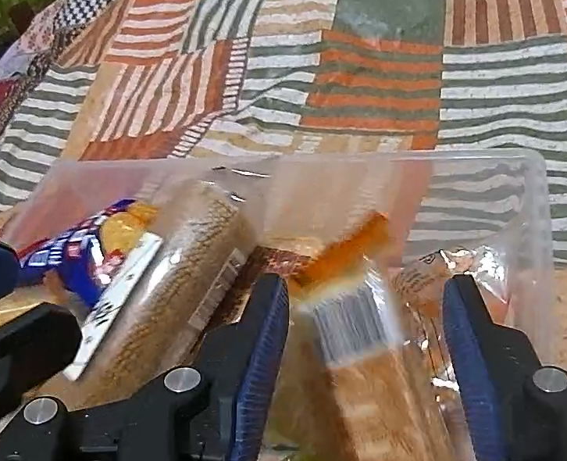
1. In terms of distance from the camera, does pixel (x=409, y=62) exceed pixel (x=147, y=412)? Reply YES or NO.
YES
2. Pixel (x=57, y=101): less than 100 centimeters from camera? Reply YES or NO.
YES
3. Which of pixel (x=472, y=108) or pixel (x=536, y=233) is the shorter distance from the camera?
pixel (x=536, y=233)
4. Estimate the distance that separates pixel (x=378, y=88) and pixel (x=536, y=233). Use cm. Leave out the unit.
29.4
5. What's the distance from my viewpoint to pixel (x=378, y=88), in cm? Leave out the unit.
39.9
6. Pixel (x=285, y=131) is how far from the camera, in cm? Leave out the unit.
39.8
